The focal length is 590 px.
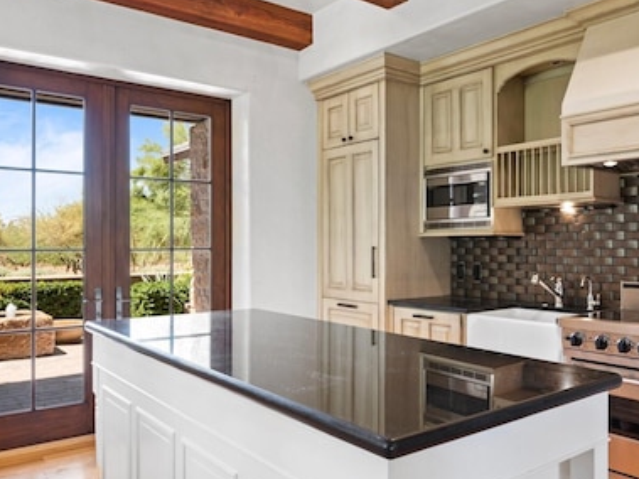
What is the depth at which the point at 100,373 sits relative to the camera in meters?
2.69

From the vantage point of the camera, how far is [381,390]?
140 cm

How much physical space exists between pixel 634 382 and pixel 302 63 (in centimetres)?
322

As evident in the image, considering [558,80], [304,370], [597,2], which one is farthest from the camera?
[558,80]

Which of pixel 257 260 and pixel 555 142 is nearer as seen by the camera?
pixel 555 142

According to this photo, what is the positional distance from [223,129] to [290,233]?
0.94 m

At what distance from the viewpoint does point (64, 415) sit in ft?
12.7

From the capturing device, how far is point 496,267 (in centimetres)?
406

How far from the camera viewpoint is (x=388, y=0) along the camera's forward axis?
11.8 feet

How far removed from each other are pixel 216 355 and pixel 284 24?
308cm

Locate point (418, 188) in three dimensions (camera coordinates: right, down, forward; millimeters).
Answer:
(711, -363, 4187)

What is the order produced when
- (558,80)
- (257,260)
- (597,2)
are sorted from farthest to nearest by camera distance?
(257,260), (558,80), (597,2)

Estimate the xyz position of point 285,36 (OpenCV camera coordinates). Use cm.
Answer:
(-23, -145, 433)

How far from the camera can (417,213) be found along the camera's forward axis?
4.19 metres

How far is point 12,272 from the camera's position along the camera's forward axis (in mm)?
3767

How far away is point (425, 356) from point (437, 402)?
18.6 inches

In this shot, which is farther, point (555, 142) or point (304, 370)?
point (555, 142)

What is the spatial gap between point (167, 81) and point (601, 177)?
2.86 metres

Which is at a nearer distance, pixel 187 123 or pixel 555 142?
pixel 555 142

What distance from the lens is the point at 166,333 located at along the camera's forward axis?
2.33 m

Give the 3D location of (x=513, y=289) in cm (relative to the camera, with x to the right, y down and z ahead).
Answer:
(131, 34, 393)

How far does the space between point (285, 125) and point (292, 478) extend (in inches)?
140

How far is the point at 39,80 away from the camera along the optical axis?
3.87 m
